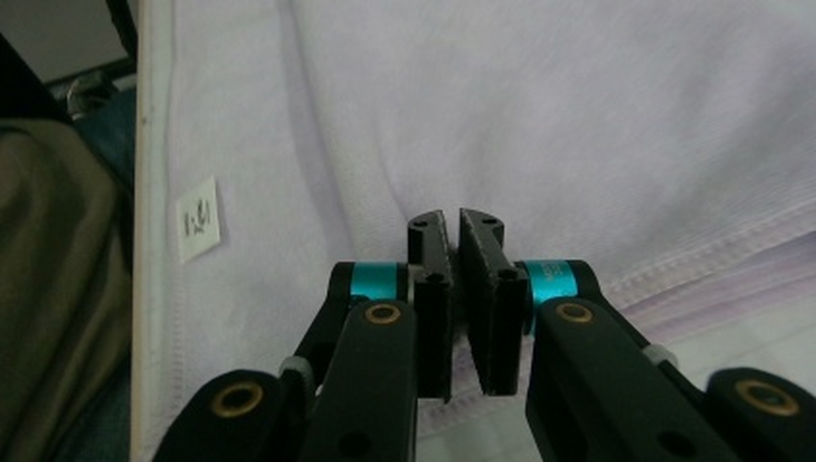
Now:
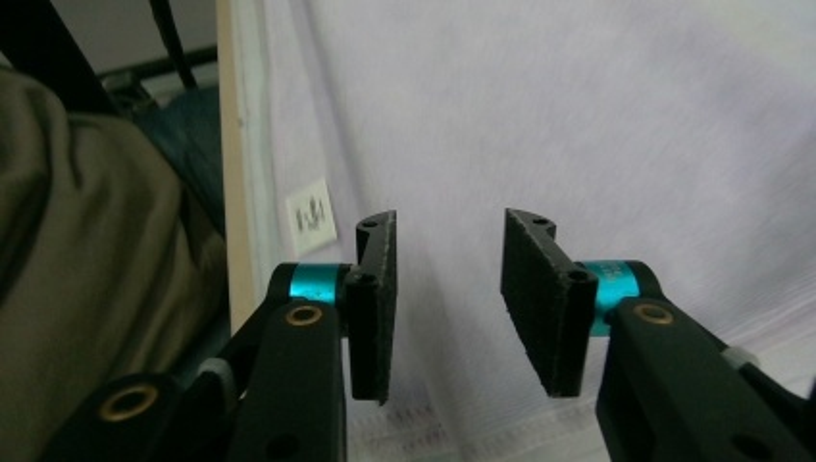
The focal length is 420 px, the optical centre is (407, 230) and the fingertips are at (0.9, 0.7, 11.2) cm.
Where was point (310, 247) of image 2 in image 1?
[195, 252]
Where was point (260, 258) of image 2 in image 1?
[151, 267]
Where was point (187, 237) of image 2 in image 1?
[122, 245]
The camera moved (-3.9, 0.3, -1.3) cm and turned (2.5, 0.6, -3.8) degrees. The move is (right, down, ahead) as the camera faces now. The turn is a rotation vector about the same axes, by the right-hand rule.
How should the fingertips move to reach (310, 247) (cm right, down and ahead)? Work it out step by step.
In image 1: (195, 252)
Lens distortion: small
Without the rotation = (195, 252) rotated by (-2.5, -0.6, 3.8) degrees = (187, 256)
Disparity in x = 187 - 310 = -123 px
Pixels from centre = 187 - 407 = -220 px
Depth = (focal length * move right - pixels from centre * move ahead) / disparity = (420 * (-3.9) - (-220) * (-1.3)) / (-123) = (-1638 - 286) / (-123) = -1924 / (-123) = 15.6 cm
Right of the camera = (x - centre x) * depth / focal length = (310 - 407) * 15.6 / 420 = -3.6 cm
Down from the camera = (y - centre y) * depth / focal length = (247 - 230) * 15.6 / 420 = 0.6 cm
Offset = (right, down, depth) - fingertips = (-3.6, 0.6, 15.6) - (0.9, 0.7, 11.2) = (-4.5, -0.1, 4.4) cm
Between the fingers? no
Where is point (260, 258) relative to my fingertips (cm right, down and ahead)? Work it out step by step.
In image 1: (151, 267)
Lens distortion: small
Without the rotation = (151, 267) rotated by (-2.5, -0.6, 3.8) degrees = (141, 268)
Disparity in x = 141 - 260 = -119 px
Pixels from centre = 141 - 407 = -266 px
Depth = (focal length * move right - pixels from centre * move ahead) / disparity = (420 * (-3.9) - (-266) * (-1.3)) / (-119) = (-1638 - 345.8) / (-119) = -1983.8 / (-119) = 16.7 cm
Right of the camera = (x - centre x) * depth / focal length = (260 - 407) * 16.7 / 420 = -5.8 cm
Down from the camera = (y - centre y) * depth / focal length = (258 - 230) * 16.7 / 420 = 1.1 cm
Offset = (right, down, depth) - fingertips = (-5.8, 1.1, 16.7) - (0.9, 0.7, 11.2) = (-6.7, 0.4, 5.5) cm
Between the fingers? no
